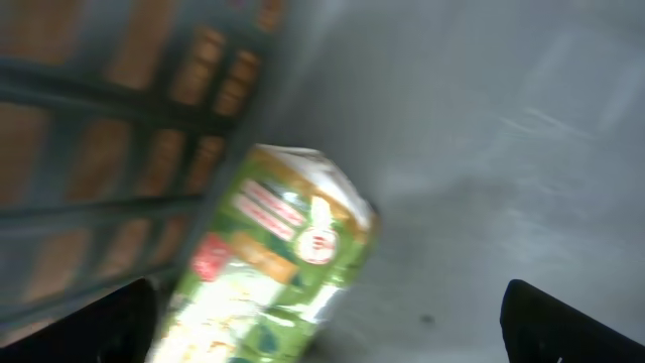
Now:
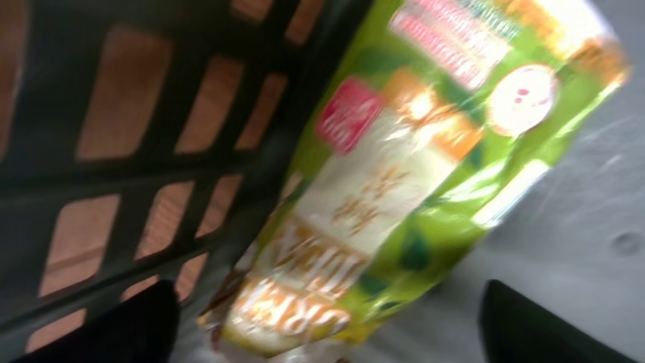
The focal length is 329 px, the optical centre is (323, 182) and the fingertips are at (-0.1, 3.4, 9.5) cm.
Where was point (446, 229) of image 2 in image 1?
[286, 325]
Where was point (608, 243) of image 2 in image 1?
[416, 323]
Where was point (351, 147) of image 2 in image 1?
[213, 277]
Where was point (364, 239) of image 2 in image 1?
[229, 334]
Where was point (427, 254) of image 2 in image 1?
[276, 343]
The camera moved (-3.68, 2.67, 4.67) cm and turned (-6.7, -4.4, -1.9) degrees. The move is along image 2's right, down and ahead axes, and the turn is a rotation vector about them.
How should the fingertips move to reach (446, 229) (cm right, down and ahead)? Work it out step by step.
Same point in image 1: (286, 325)
Lens distortion: small
Corrected for the turn = (286, 325) rotated by (6.7, 4.4, 1.9) degrees = (309, 280)
Disparity in x = 309 - 446 = -137 px
Pixels from centre = 309 - 323 = -14 px
Depth = (focal length × move right - pixels from centre × move ahead) / disparity = (329 × (-3.68) - (-14) × 4.67) / (-137) = (-1210.72 - (-65.38)) / (-137) = -1145.34 / (-137) = 8.4 cm
Right of the camera = (x - centre x) × depth / focal length = (446 - 323) × 8.4 / 329 = 3.1 cm
Down from the camera = (y - centre y) × depth / focal length = (229 - 182) × 8.4 / 329 = 1.2 cm
From the fingertips = (right, down, depth) - fingertips = (3.1, 1.2, 8.4) - (-0.1, 3.4, 9.5) = (3.2, -2.2, -1.1) cm
If I closed now, would that point be between the fingertips? no
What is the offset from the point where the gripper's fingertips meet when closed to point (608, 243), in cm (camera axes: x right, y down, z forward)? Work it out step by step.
Same point in image 1: (416, 323)
Lens distortion: small
Corrected for the turn = (416, 323) rotated by (6.7, 4.4, 1.9) degrees = (435, 285)
Disparity in x = 435 - 608 = -173 px
Pixels from centre = 435 - 323 = 112 px
Depth = (focal length × move right - pixels from centre × move ahead) / disparity = (329 × (-3.68) - 112 × 4.67) / (-173) = (-1210.72 - 523.04) / (-173) = -1733.76 / (-173) = 10.0 cm
Right of the camera = (x - centre x) × depth / focal length = (608 - 323) × 10.0 / 329 = 8.7 cm
Down from the camera = (y - centre y) × depth / focal length = (243 - 182) × 10.0 / 329 = 1.9 cm
From the fingertips = (right, down, depth) - fingertips = (8.7, 1.9, 10.0) - (-0.1, 3.4, 9.5) = (8.8, -1.5, 0.5) cm
If I closed now, would that point be between the fingertips? no
